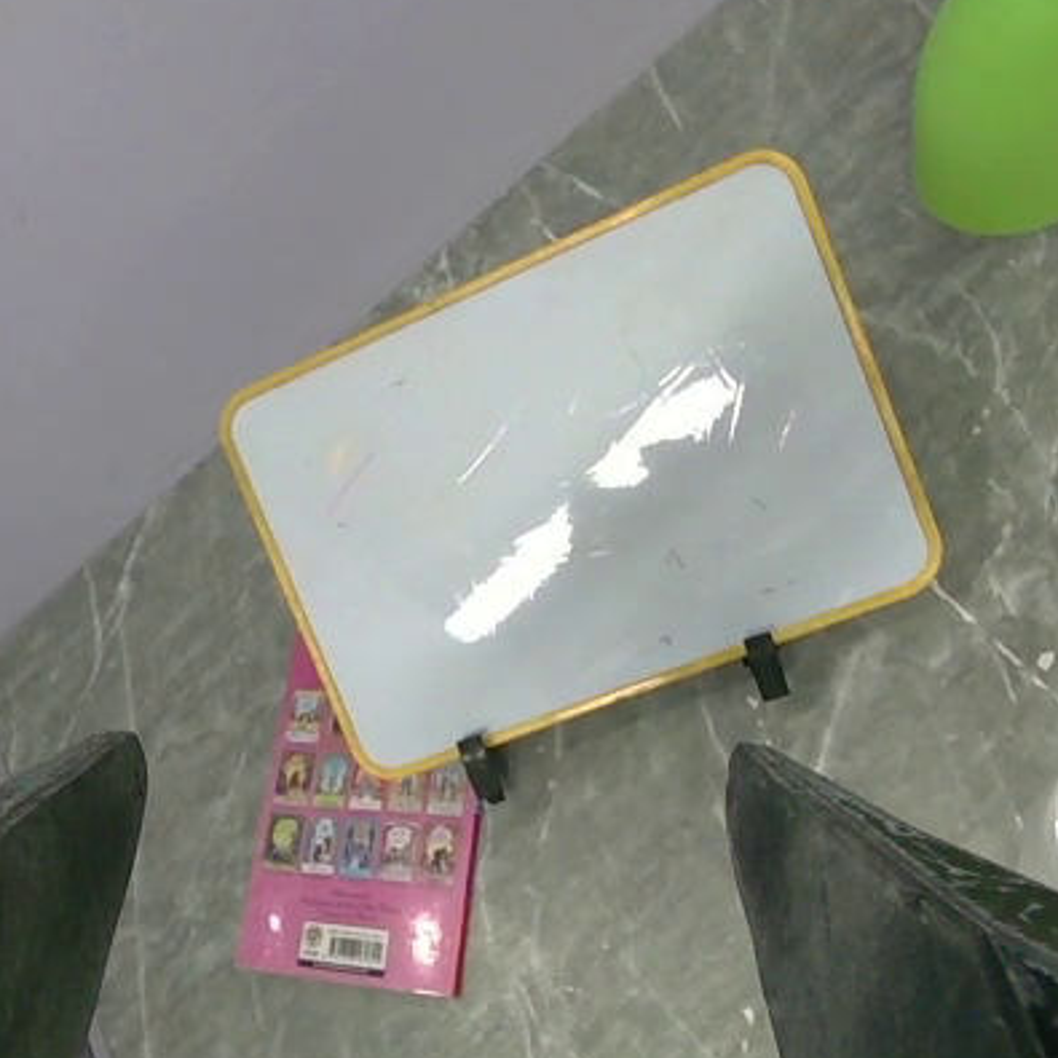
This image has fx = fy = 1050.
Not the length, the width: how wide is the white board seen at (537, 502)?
20.9 centimetres

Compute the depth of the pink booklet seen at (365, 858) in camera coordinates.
56.3 centimetres

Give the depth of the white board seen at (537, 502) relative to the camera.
50.3 centimetres

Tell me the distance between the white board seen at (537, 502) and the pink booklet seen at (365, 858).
21.1 centimetres

